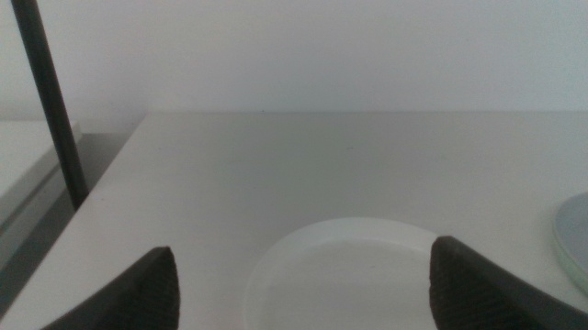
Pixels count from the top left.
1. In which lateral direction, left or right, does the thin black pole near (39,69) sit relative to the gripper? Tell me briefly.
It's left for the thin black pole near (39,69).
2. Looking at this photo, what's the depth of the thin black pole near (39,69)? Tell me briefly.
I'd say 0.373 m.
